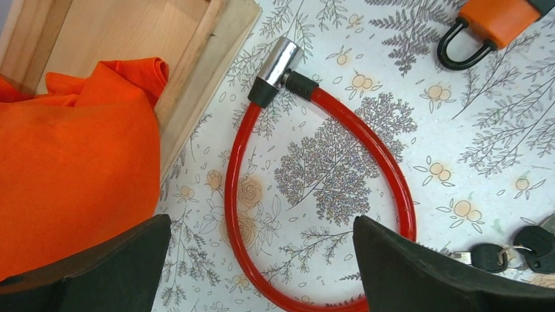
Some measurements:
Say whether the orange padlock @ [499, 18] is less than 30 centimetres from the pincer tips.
yes
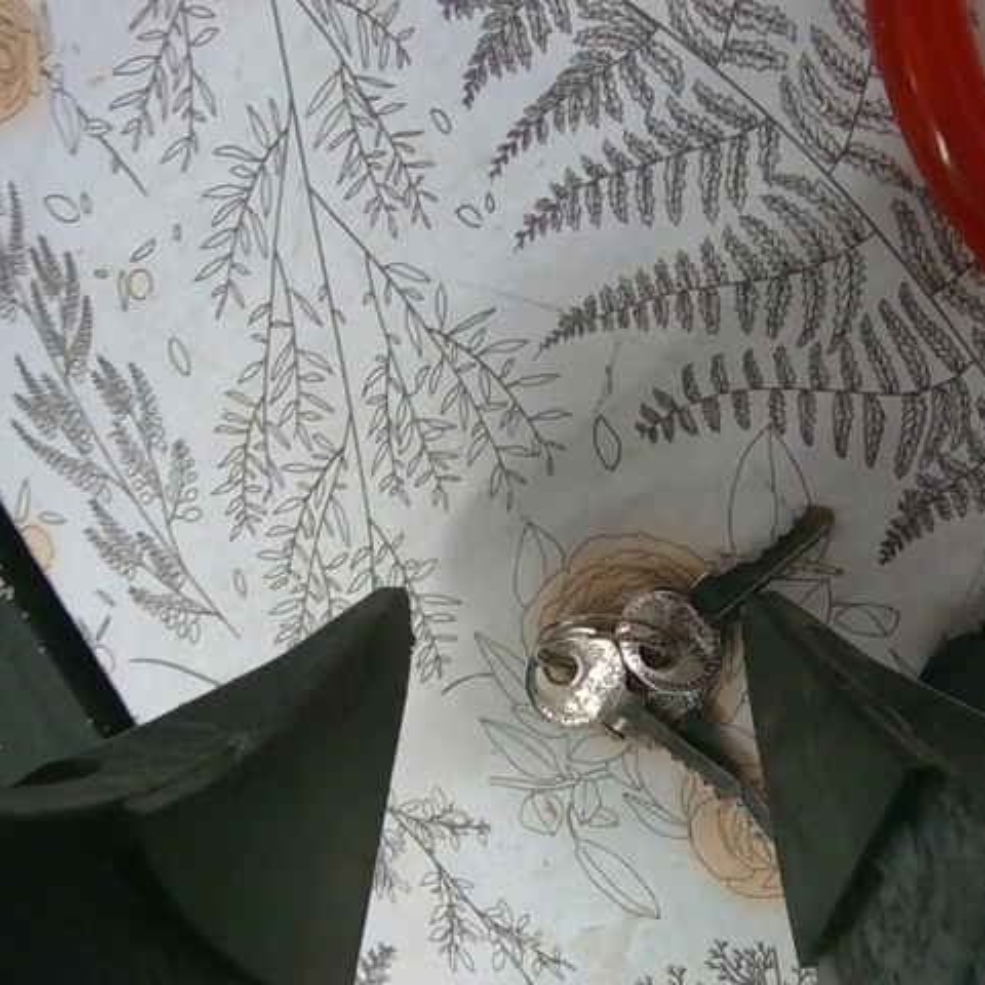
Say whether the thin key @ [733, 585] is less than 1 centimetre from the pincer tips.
no
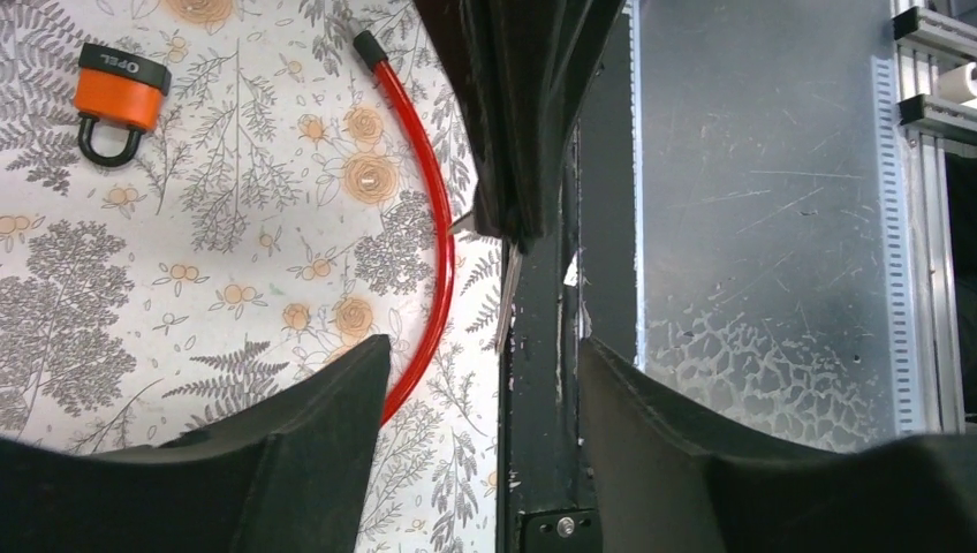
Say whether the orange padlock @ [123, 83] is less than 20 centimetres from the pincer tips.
no
